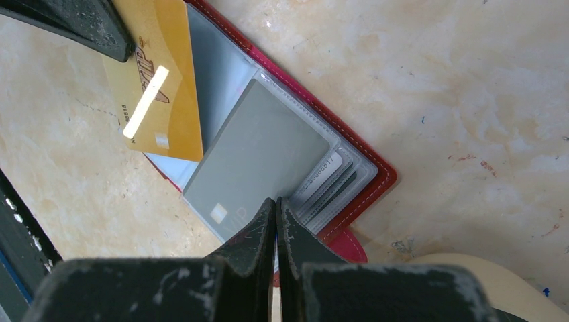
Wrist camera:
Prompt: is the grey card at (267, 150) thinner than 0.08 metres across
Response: yes

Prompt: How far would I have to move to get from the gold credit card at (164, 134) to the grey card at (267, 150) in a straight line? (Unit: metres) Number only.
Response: 0.063

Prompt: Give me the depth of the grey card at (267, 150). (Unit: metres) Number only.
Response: 0.149

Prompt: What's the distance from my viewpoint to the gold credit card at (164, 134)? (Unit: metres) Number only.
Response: 0.165

